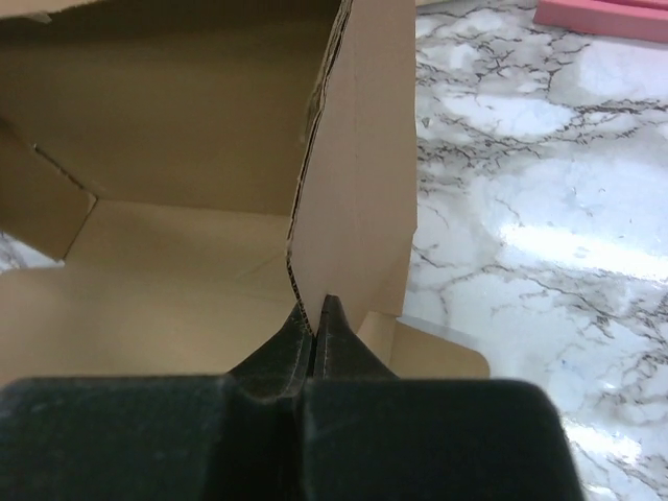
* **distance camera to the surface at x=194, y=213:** 306 millimetres
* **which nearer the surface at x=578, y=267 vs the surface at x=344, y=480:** the surface at x=344, y=480
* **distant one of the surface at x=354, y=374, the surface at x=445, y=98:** the surface at x=445, y=98
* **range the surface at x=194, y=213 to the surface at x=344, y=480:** 300 millimetres
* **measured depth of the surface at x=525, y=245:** 247 millimetres
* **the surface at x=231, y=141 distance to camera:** 228 millimetres
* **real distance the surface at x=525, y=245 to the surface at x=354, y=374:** 202 millimetres
